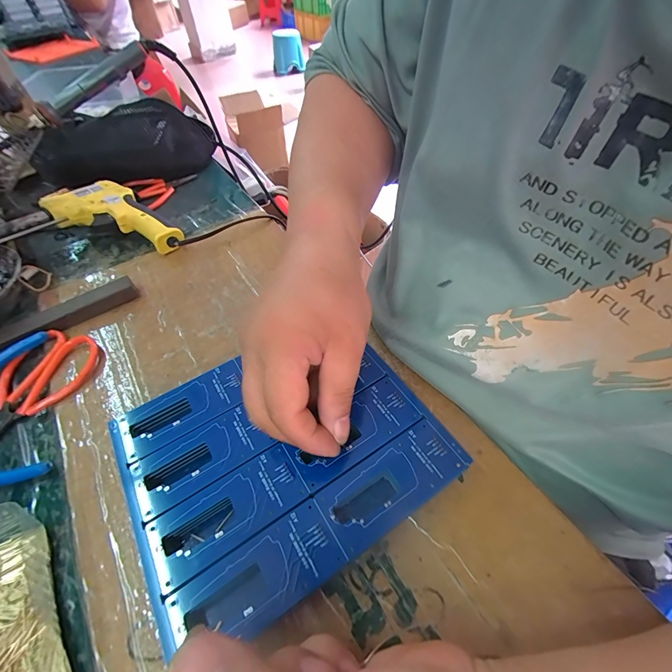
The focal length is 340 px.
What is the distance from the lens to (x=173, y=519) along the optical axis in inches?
7.97

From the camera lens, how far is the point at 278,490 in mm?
211

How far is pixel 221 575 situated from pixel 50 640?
0.096 m

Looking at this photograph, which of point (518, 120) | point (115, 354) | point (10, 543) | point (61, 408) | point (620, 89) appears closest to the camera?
point (620, 89)

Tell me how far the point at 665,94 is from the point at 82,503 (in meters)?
0.384

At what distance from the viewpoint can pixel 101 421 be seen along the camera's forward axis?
26.3 centimetres

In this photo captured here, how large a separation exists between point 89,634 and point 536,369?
29.6cm

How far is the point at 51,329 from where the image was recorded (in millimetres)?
309

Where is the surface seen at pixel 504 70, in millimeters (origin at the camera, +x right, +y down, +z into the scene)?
(92, -145, 186)

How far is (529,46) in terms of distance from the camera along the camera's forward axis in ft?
0.568

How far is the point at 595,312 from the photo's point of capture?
0.628ft

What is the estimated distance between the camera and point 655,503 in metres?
0.231

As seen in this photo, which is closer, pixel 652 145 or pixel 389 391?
pixel 652 145

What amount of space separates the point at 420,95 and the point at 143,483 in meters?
0.326

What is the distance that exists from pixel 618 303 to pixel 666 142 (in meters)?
0.075

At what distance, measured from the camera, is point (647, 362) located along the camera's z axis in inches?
6.70

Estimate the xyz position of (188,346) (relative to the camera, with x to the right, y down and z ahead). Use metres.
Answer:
(-0.132, 0.010, 0.305)

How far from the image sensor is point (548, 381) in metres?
0.204

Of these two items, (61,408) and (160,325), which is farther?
(160,325)

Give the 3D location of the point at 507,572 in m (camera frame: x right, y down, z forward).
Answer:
(0.099, 0.137, 0.198)

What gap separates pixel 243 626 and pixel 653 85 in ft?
1.026

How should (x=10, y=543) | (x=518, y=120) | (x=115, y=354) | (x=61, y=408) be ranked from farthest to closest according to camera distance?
(x=115, y=354) > (x=61, y=408) > (x=10, y=543) > (x=518, y=120)

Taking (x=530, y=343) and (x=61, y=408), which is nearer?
(x=530, y=343)
